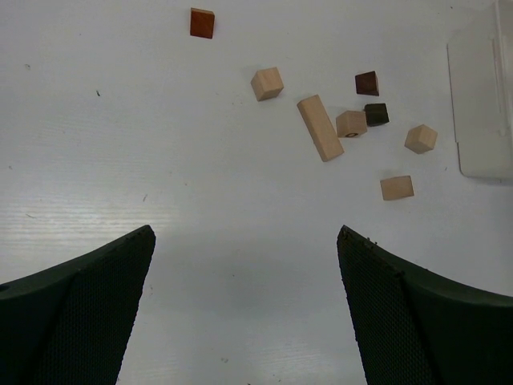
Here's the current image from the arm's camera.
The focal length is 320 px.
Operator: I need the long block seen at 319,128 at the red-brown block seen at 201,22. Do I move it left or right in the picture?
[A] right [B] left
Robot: B
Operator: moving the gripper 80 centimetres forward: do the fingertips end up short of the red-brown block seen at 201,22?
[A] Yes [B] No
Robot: B
